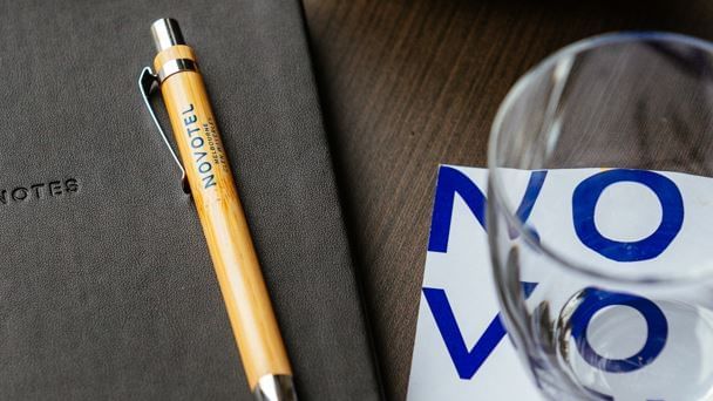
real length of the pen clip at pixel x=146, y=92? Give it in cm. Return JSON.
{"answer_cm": 3.9}
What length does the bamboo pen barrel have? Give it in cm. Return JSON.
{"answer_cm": 9.6}
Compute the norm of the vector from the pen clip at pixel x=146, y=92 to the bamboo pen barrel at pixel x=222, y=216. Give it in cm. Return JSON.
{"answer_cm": 5.0}
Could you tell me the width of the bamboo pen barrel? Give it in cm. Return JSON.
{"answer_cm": 1.2}
